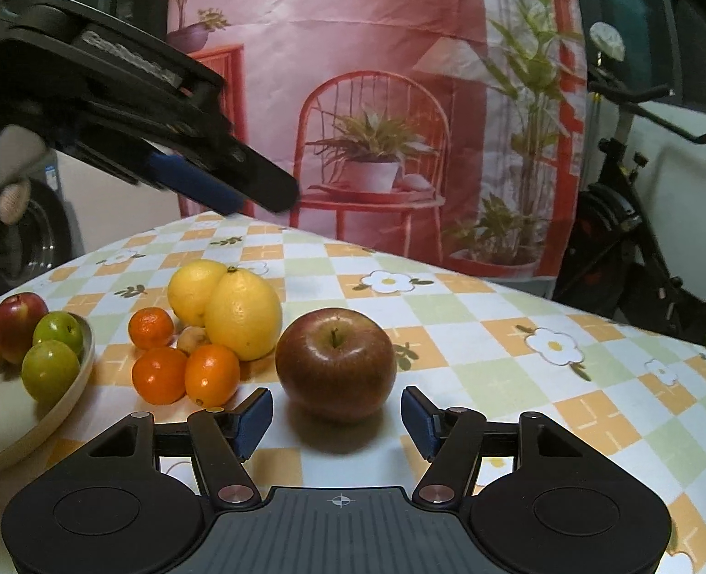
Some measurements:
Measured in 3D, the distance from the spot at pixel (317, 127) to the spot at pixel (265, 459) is 0.79 m.
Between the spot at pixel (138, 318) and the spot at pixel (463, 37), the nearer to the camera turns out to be the spot at pixel (138, 318).
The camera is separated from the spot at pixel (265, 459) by 0.16 m.
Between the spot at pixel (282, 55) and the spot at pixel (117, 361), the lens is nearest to the spot at pixel (117, 361).
